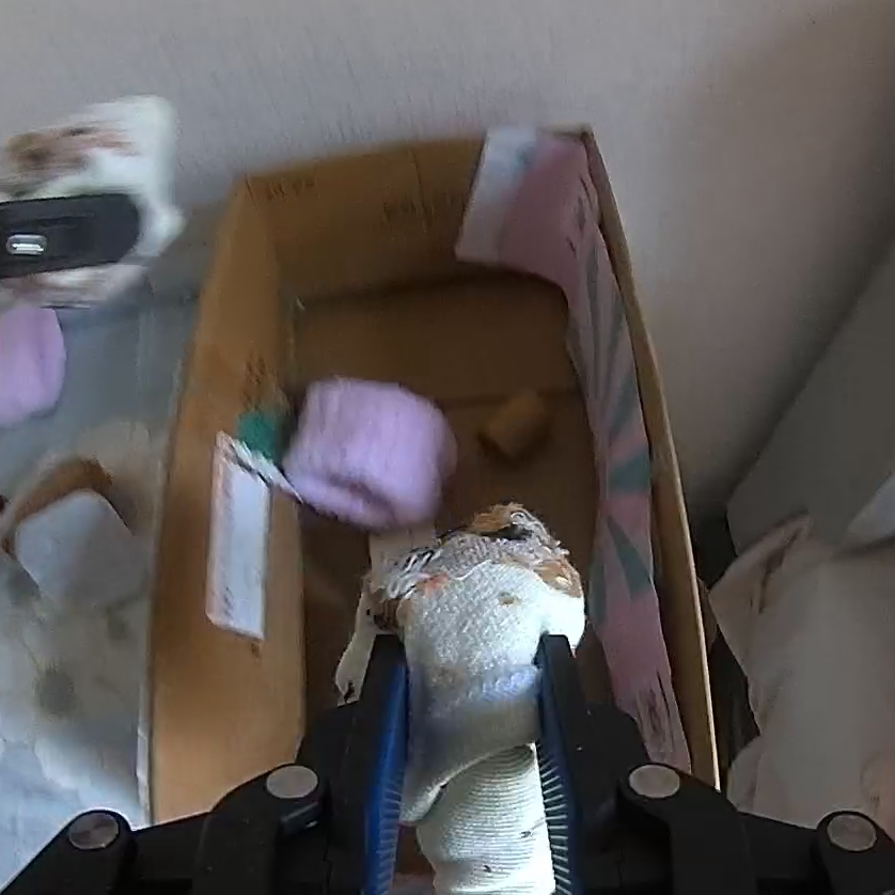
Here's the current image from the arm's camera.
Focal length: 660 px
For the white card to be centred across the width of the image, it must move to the right.
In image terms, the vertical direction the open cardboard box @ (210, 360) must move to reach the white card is down.
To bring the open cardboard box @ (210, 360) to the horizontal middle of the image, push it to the right.
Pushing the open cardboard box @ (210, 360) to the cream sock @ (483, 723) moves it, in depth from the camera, closer
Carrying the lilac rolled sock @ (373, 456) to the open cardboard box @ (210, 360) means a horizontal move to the left in the frame.
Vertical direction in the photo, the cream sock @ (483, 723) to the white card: up.
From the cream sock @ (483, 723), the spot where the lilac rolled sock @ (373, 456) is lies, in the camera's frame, 40 mm left, 52 mm up and 155 mm forward.
